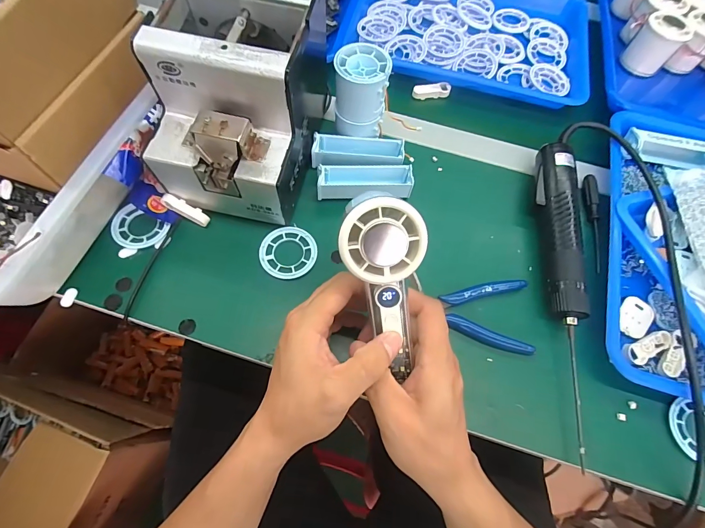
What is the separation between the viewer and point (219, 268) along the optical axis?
1.303 ft

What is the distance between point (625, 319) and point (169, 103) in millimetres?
480

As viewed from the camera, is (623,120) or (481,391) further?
(623,120)

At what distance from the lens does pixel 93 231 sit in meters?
0.35

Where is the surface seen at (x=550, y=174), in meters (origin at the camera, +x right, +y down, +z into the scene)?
(0.218, -0.099, 0.394)

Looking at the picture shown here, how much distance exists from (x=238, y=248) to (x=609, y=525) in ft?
3.26

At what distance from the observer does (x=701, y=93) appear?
52.8cm

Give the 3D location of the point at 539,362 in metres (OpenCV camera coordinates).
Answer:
(0.181, 0.096, 0.346)

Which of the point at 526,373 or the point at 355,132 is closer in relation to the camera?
the point at 526,373

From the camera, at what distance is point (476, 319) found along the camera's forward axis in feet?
1.17

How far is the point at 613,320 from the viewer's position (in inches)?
13.10

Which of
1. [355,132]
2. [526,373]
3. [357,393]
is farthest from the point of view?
[355,132]

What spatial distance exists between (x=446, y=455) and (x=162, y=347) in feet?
2.88

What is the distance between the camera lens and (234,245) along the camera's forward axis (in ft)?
1.33

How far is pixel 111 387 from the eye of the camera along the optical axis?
898 millimetres

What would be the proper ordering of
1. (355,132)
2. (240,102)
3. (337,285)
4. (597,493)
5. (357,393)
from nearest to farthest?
(357,393) < (337,285) < (240,102) < (355,132) < (597,493)

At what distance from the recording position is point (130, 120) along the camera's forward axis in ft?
1.03

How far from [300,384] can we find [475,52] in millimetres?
494

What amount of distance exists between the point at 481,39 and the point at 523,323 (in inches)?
15.90

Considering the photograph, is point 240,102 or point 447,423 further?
point 240,102

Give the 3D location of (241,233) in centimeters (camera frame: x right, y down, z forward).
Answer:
(-12.6, -3.5, 40.7)

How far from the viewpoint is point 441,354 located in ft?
0.85

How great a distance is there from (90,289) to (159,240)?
0.248ft
